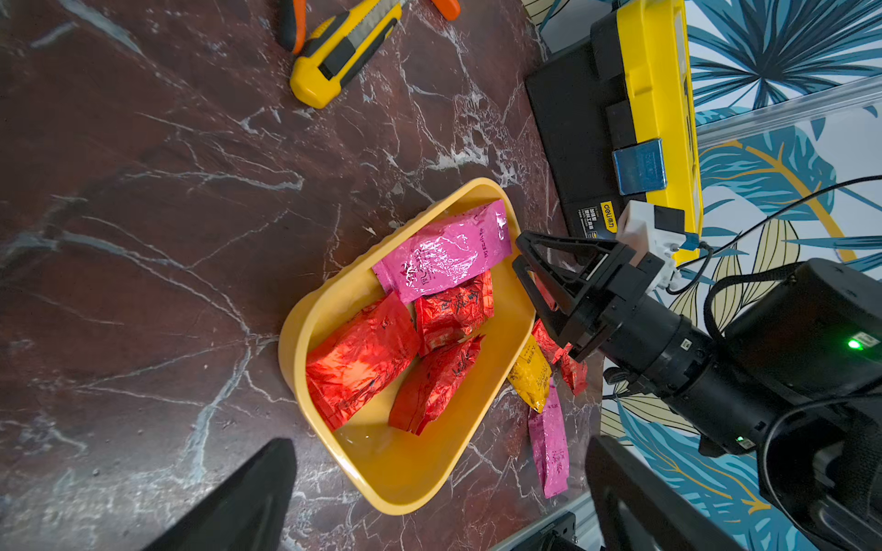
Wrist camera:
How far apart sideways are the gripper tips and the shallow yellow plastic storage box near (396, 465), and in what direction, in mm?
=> 33mm left
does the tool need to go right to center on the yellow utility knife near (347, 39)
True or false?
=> false
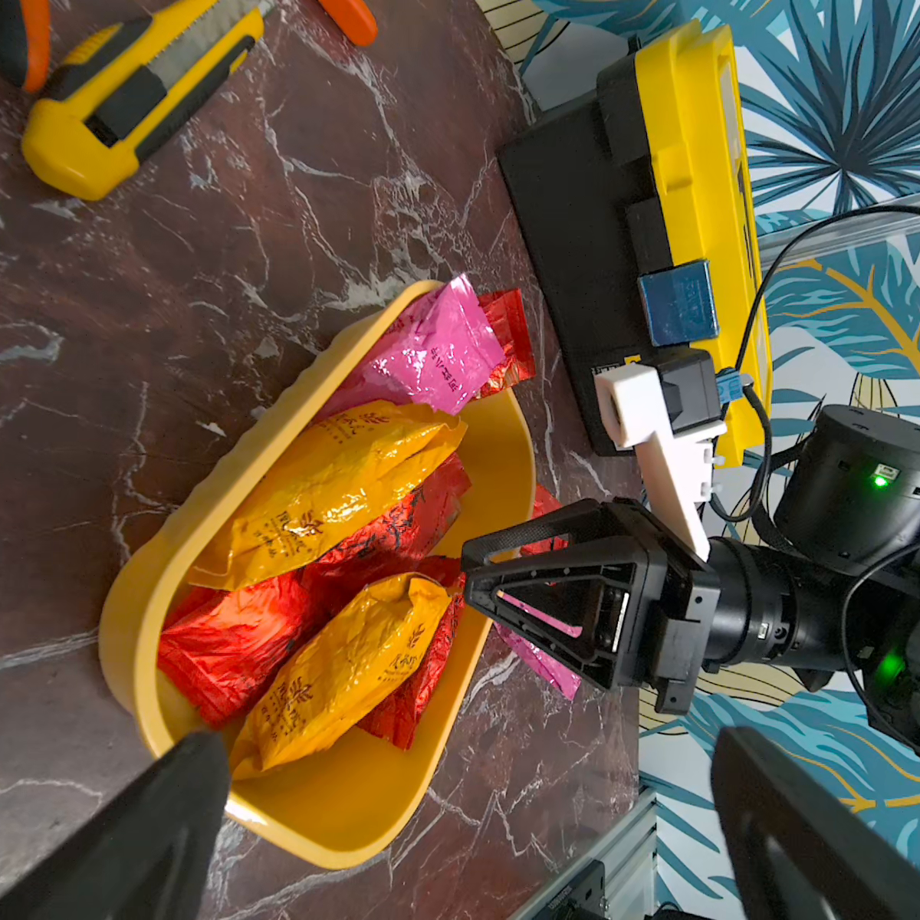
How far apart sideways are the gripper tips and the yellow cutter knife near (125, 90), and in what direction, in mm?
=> 131mm left
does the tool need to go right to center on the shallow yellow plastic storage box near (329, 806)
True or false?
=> false
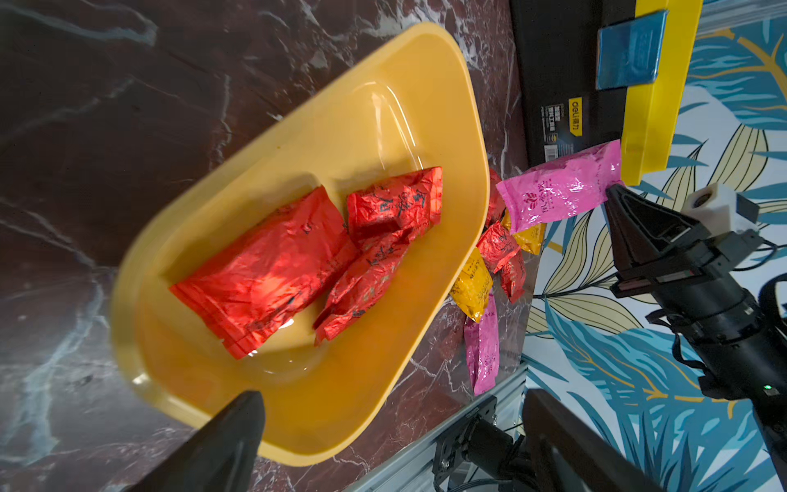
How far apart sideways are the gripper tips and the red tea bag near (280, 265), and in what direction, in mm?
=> 64mm left
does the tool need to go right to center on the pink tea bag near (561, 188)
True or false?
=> true
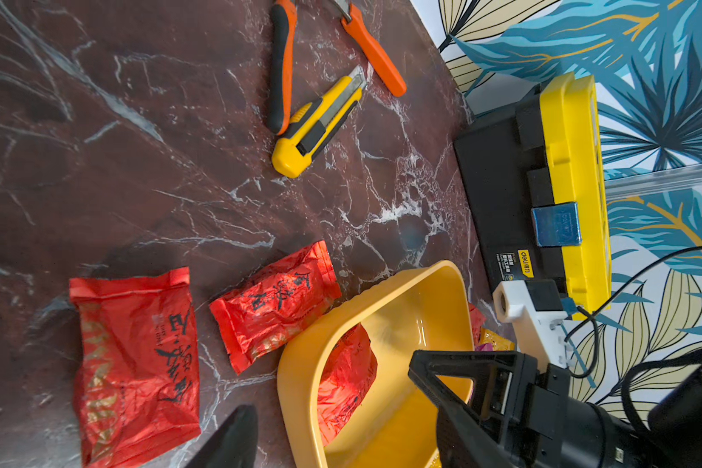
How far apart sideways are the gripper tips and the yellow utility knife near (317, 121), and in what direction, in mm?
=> 25mm left
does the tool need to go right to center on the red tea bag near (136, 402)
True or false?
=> false
